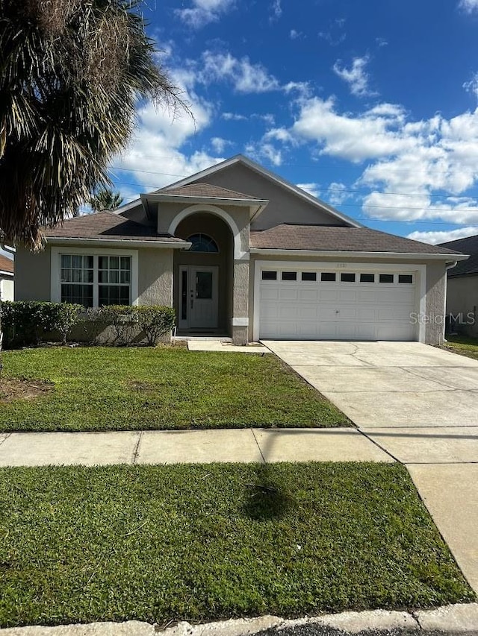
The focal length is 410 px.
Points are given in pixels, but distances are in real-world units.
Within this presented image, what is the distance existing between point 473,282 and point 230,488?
1991 cm

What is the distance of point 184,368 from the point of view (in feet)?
28.6

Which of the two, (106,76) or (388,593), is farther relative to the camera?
(106,76)

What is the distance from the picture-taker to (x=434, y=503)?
3.59 m

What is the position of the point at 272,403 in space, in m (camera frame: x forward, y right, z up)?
(6.38, 0.54, -1.35)

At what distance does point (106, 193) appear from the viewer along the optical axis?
903 cm

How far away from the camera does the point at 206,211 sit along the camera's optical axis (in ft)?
42.7

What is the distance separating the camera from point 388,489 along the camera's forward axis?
3781 millimetres

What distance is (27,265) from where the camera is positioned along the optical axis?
470 inches

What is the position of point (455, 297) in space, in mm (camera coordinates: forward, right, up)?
(21109, 11305, 1090)

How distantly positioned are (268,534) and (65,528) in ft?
5.00

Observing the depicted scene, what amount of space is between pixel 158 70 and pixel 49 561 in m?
8.08

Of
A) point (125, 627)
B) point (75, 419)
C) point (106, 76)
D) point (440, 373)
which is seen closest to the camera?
point (125, 627)

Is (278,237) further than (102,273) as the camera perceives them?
Yes

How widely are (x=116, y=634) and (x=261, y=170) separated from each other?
653 inches

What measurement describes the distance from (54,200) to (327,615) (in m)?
7.14

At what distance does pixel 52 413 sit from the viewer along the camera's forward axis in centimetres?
563

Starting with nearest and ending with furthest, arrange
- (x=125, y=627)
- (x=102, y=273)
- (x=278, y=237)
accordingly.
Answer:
(x=125, y=627) → (x=102, y=273) → (x=278, y=237)

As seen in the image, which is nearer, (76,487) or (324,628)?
(324,628)

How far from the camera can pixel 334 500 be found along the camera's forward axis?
355 cm

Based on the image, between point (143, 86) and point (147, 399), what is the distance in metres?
5.75

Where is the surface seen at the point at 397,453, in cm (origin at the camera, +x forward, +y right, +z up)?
(464, 182, -156)

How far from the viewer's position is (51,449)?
454 centimetres
